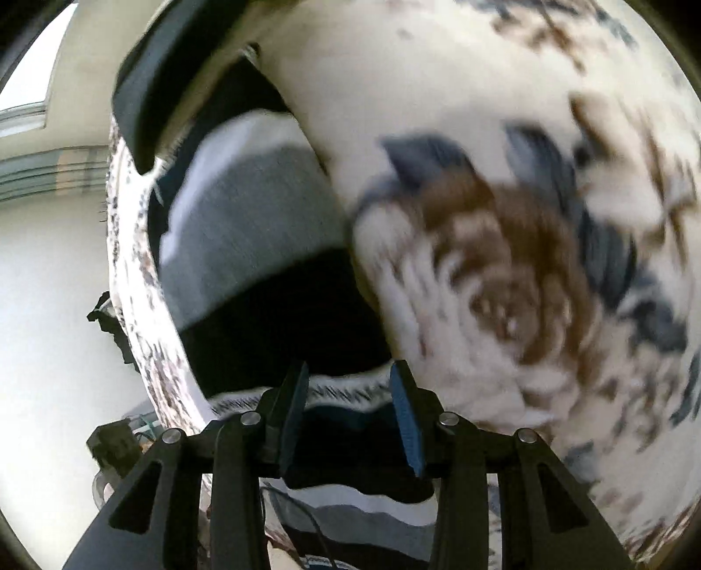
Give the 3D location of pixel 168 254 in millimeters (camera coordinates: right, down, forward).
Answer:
(-183, -41, 221)

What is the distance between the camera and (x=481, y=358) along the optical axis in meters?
0.148

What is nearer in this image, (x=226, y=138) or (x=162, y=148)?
(x=226, y=138)

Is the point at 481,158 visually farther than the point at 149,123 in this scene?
No

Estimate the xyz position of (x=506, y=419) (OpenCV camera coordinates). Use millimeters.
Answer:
(95, 78, 144)

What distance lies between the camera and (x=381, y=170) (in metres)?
0.162

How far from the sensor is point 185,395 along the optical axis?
1.298 ft

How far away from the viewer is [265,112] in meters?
0.161

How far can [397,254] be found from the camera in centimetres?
16.6

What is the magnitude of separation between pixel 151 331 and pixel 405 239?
1.741 feet

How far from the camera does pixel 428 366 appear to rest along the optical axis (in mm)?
166

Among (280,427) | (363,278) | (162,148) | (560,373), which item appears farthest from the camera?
(162,148)

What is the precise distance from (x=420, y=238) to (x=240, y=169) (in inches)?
4.96

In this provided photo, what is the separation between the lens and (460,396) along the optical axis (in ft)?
0.517

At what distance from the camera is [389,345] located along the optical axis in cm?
17.7

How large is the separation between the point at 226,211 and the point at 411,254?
12.5cm

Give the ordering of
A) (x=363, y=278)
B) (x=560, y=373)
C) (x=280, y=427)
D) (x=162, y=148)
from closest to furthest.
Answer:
(x=280, y=427)
(x=560, y=373)
(x=363, y=278)
(x=162, y=148)

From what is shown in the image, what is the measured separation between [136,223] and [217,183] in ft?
1.399

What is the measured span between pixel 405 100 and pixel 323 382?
191 millimetres

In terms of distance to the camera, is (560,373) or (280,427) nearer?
(280,427)

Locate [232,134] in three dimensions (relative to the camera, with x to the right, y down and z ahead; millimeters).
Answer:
(-91, -118, 161)

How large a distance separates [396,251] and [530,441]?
0.128 meters

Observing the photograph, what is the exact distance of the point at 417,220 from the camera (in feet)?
0.515
